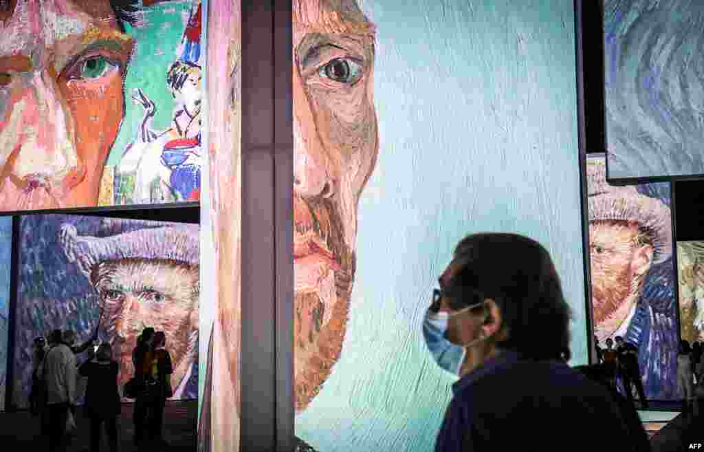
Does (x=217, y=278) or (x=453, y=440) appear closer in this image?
(x=453, y=440)

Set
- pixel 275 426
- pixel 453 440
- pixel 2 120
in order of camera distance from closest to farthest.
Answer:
pixel 453 440, pixel 275 426, pixel 2 120

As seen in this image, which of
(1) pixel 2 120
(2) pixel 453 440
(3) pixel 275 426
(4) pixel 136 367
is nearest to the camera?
(2) pixel 453 440

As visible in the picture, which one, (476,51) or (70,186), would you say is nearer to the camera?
(476,51)

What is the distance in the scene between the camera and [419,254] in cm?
355

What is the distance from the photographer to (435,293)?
2072 millimetres

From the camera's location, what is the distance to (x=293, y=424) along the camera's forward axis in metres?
3.52

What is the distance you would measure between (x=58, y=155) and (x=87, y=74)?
35.7 inches

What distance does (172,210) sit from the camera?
14750 millimetres

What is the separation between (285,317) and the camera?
141 inches

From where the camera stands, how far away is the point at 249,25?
3.75 m

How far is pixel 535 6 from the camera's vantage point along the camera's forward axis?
362cm

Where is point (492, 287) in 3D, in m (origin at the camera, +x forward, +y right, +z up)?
(1.70, 0.29, -0.13)

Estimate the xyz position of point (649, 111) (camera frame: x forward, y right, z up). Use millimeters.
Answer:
(4168, 1491, 576)

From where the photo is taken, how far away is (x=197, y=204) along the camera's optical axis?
741 centimetres

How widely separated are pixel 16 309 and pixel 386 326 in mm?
11103

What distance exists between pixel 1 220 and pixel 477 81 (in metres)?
11.4

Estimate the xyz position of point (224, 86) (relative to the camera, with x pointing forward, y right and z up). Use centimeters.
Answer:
(404, -62, 68)

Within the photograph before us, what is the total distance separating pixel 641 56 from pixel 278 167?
197cm

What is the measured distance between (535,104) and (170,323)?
1156cm

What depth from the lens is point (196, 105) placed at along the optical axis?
7984mm

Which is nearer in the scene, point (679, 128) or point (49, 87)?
point (679, 128)

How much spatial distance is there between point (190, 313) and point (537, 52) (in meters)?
11.5
